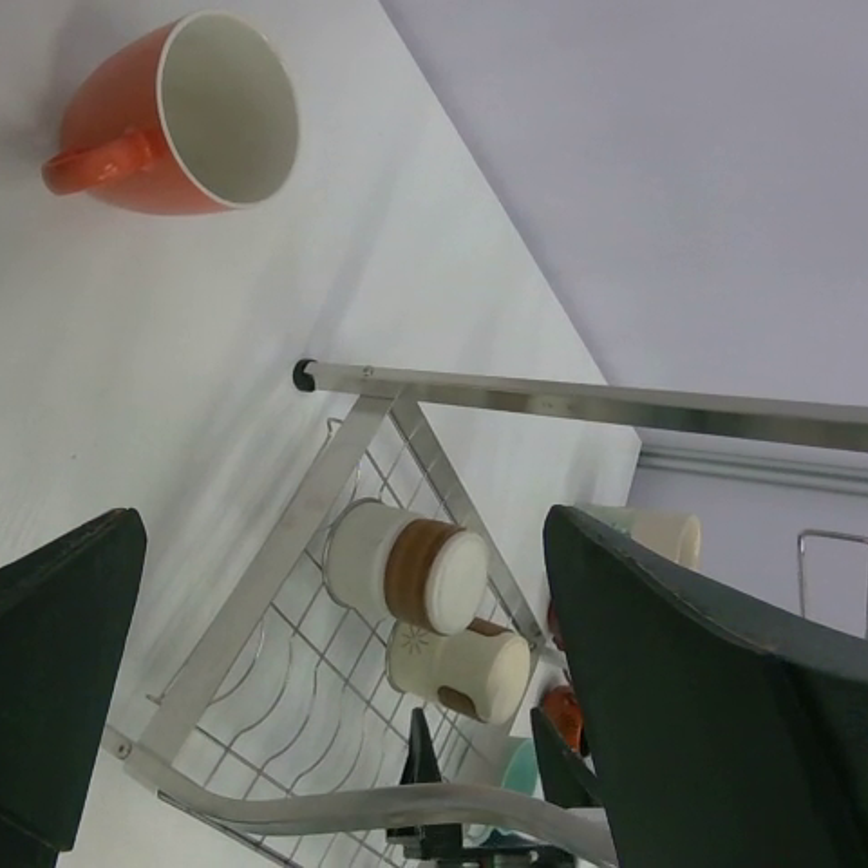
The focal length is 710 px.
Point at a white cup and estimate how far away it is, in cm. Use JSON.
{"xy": [474, 669], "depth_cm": 48.7}
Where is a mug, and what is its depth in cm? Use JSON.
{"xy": [185, 125], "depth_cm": 36.5}
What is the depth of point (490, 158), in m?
0.638
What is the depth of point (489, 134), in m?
0.614
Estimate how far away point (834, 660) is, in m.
0.070
